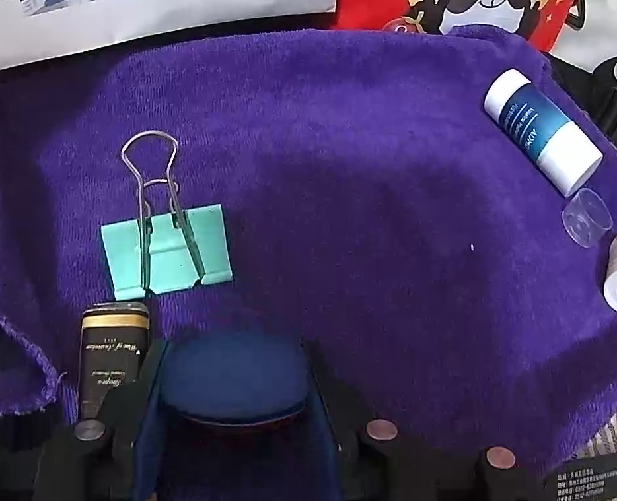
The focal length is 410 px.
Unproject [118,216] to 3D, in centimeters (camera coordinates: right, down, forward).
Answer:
(-7.4, -1.4, 14.6)

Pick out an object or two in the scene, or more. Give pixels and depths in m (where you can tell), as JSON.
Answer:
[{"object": "purple towel", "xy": [341, 162], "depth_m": 0.181}, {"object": "green binder clip", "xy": [169, 248], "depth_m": 0.127}, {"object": "round dark blue disc", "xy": [235, 377], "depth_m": 0.098}, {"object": "clear cap", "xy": [586, 218]}]

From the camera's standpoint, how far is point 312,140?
186 mm

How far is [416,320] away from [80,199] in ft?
0.459

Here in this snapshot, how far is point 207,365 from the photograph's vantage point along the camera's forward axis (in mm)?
100

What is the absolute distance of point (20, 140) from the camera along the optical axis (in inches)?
5.31

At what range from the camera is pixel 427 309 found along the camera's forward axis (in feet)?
0.487

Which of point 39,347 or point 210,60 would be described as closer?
point 39,347

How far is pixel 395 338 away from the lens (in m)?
0.140

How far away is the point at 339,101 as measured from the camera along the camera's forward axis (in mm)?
202

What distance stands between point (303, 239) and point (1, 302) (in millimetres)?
109

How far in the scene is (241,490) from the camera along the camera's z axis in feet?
0.339

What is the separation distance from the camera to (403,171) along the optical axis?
186mm

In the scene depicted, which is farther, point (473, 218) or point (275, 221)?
point (473, 218)

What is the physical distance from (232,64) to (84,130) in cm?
7.5

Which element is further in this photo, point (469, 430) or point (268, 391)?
point (469, 430)

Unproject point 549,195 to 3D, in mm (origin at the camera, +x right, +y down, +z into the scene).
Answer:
(140, -30, 201)

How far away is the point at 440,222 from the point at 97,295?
0.143 metres
